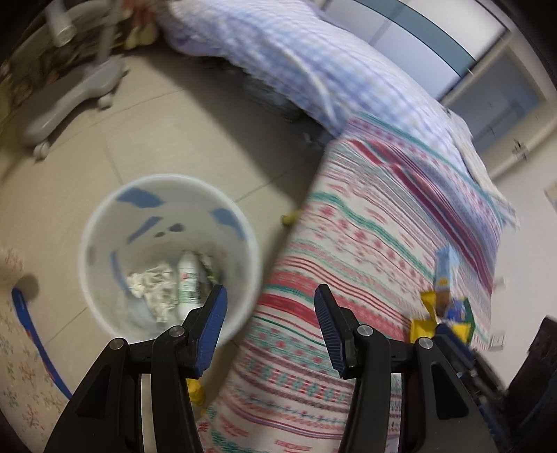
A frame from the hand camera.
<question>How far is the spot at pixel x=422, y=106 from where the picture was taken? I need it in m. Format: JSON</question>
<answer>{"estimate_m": 0.388}</answer>
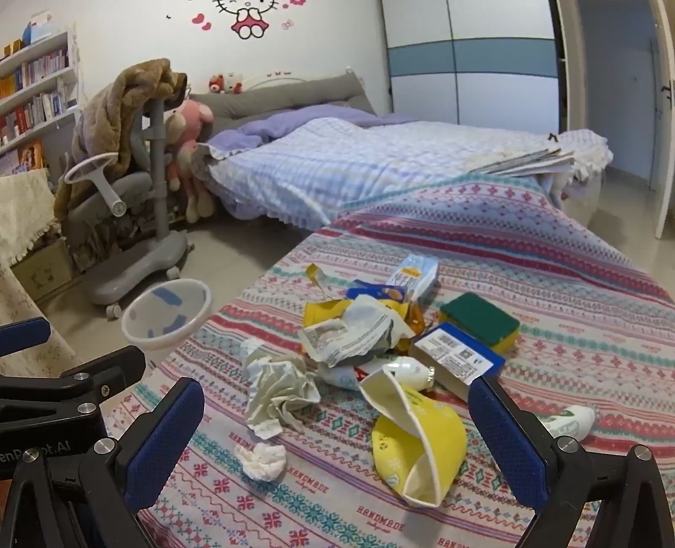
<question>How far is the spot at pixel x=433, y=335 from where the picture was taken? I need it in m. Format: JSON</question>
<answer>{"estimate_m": 0.305}</answer>
